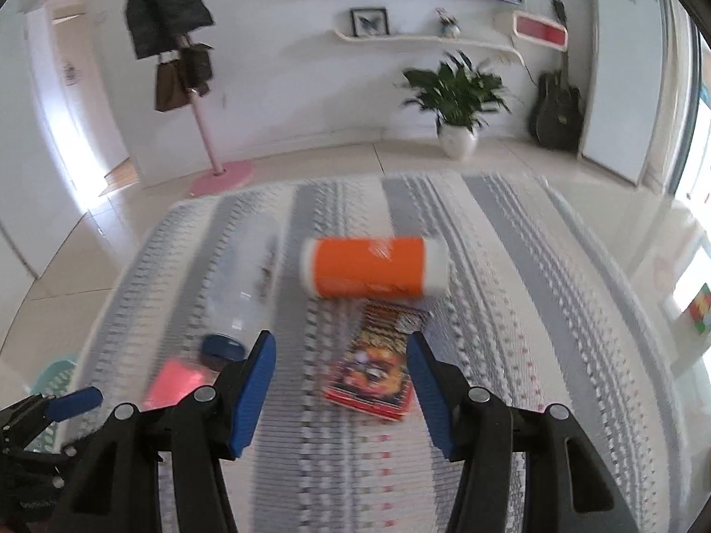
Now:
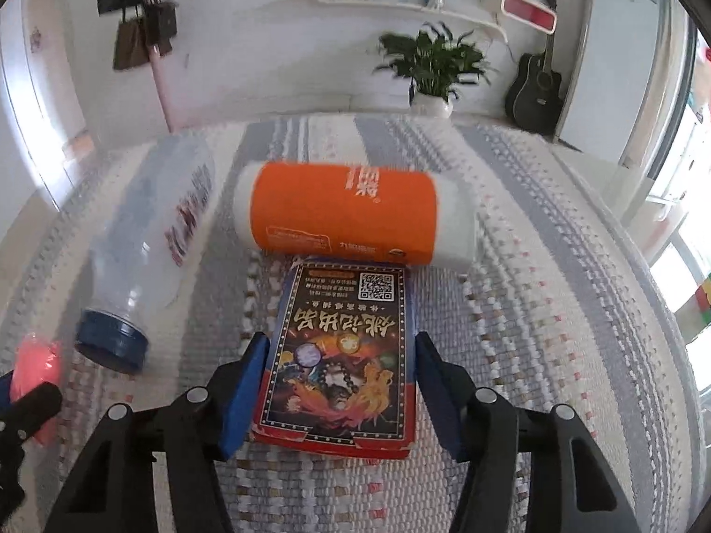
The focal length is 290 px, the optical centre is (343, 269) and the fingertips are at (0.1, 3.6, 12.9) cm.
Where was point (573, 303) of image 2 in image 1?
[538, 324]
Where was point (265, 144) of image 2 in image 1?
[312, 206]
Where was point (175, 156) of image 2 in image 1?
[252, 229]
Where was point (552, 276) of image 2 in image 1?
[523, 305]
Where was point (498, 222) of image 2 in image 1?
[484, 266]
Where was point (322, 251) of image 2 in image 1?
[356, 297]
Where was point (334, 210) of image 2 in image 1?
[364, 269]
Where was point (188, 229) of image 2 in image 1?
[266, 280]
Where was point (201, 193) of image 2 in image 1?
[272, 254]
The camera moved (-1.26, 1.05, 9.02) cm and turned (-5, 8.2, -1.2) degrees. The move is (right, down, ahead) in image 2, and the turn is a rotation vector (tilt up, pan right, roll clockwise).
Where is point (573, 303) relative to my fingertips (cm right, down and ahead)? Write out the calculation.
In image 1: (538, 324)
Lens distortion: too large to triangulate
Depth ≈ 14.8 cm
Right of the camera ≈ 15.4 cm
Down from the camera ≈ 2.3 cm
Offset = (right, down, depth) − fingertips = (15.4, 2.3, 14.8) − (0.1, 3.6, 12.9) = (15.3, -1.3, 1.9) cm
Between the fingers? no
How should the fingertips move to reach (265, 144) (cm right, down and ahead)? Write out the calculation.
In image 1: (312, 206)
Lens distortion: too large to triangulate
Depth ≈ 25.9 cm
Right of the camera ≈ -7.7 cm
Down from the camera ≈ -12.2 cm
Offset = (right, down, depth) − fingertips = (-7.7, -12.2, 25.9) − (0.1, 3.6, 12.9) = (-7.8, -15.8, 13.0) cm
Between the fingers? no
